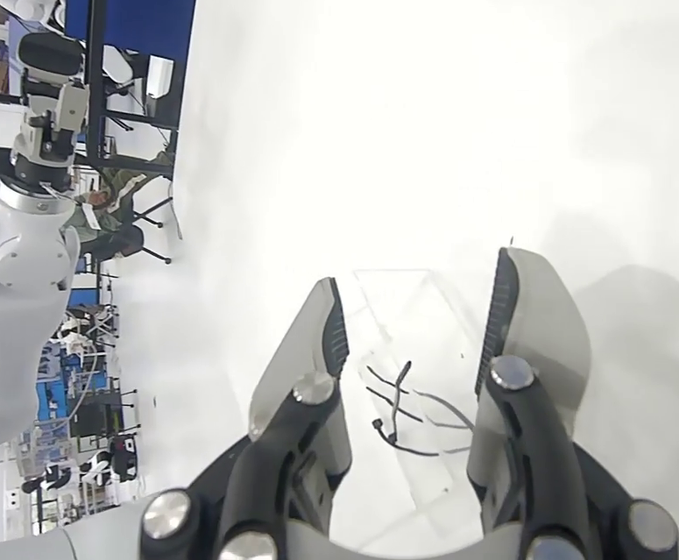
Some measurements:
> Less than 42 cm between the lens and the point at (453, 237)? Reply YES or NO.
YES
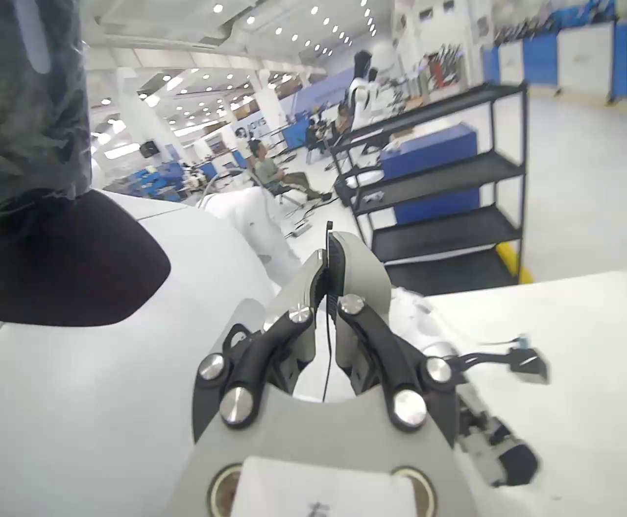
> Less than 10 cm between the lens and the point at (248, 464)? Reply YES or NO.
YES
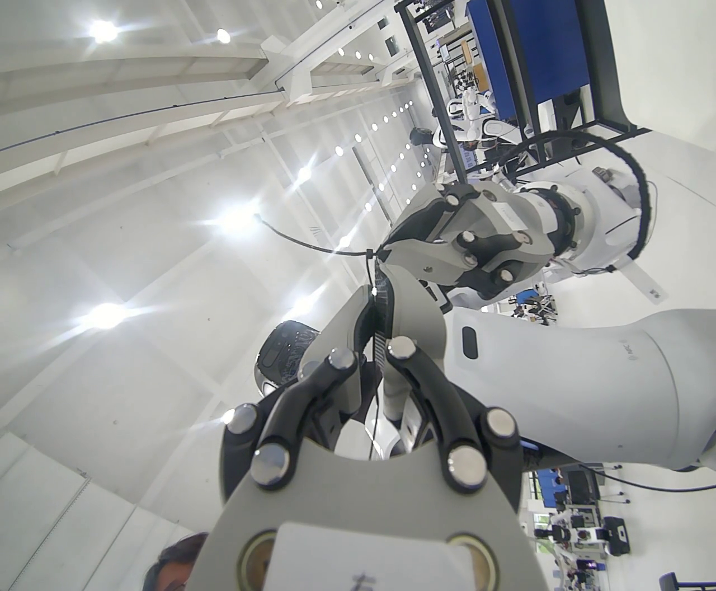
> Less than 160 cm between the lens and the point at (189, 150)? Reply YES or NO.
NO
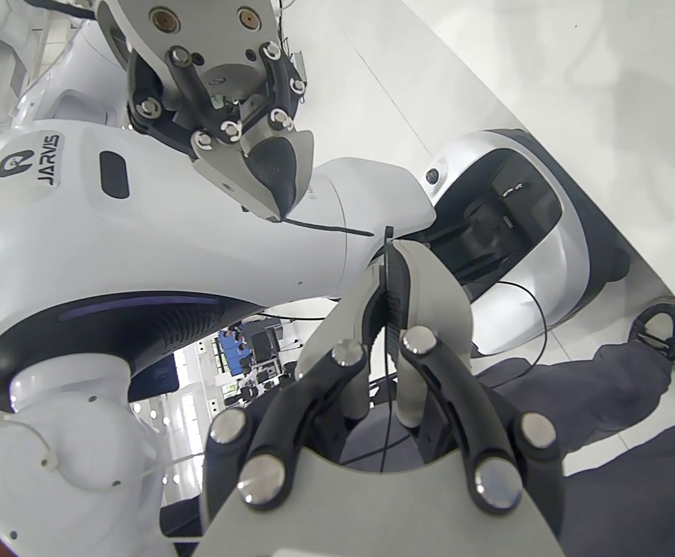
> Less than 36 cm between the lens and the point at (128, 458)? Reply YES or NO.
YES
